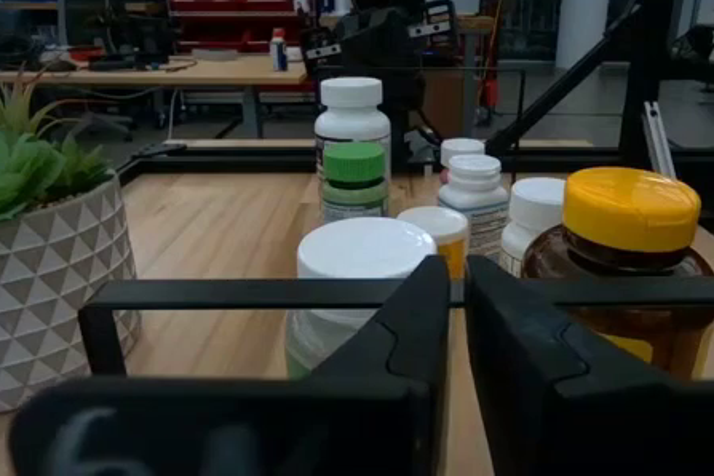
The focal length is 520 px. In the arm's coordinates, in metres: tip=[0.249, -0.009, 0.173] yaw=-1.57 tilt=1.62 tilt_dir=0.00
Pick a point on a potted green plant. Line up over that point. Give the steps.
Potted green plant: pixel (15, 214)
Spot straight below the gripper: below the image
Offset right in the image ≈ -0.235 m
Offset up in the image ≈ 0.171 m
Image right, in the arm's axes = (cos(yaw), sin(yaw)) = (cos(-1.57), sin(-1.57)) = (0.001, -1.000)
Image up, in the arm's axes = (-sin(yaw), cos(yaw)) = (1.000, 0.001)
Move = offset right × image right + offset up × image up = -0.235 × (0.001, -1.000) + 0.171 × (1.000, 0.001) = (0.171, 0.235) m
New position = tip + move = (0.249, -0.009) + (0.171, 0.235) = (0.420, 0.226) m
Distance to move = √(0.171² + 0.235²) = 0.291 m
Already lined up (within 0.02 m)? 0.291 ≥ 0.02, so no
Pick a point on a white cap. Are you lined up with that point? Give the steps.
White cap: pixel (347, 91)
Spot straight below the gripper: below the image
Offset right in the image ≈ -0.068 m
Offset up in the image ≈ 0.328 m
Image right, in the arm's axes = (cos(yaw), sin(yaw)) = (cos(-1.57), sin(-1.57)) = (0.001, -1.000)
Image up, in the arm's axes = (-sin(yaw), cos(yaw)) = (1.000, 0.001)
Move = offset right × image right + offset up × image up = -0.068 × (0.001, -1.000) + 0.328 × (1.000, 0.001) = (0.328, 0.068) m
New position = tip + move = (0.249, -0.009) + (0.328, 0.068) = (0.577, 0.059) m
Distance to move = √(0.328² + 0.068²) = 0.335 m
Lined up (within 0.02 m)? 0.335 ≥ 0.02, so no
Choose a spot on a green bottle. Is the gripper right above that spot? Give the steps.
Green bottle: pixel (355, 189)
Spot straight below the gripper: below the image
Offset right in the image ≈ -0.052 m
Offset up in the image ≈ 0.240 m
Image right, in the arm's axes = (cos(yaw), sin(yaw)) = (cos(-1.57), sin(-1.57)) = (0.001, -1.000)
Image up, in the arm's axes = (-sin(yaw), cos(yaw)) = (1.000, 0.001)
Move = offset right × image right + offset up × image up = -0.052 × (0.001, -1.000) + 0.240 × (1.000, 0.001) = (0.240, 0.052) m
New position = tip + move = (0.249, -0.009) + (0.240, 0.052) = (0.489, 0.043) m
Distance to move = √(0.240² + 0.052²) = 0.246 m
Lined up (within 0.02 m)? 0.246 ≥ 0.02, so no
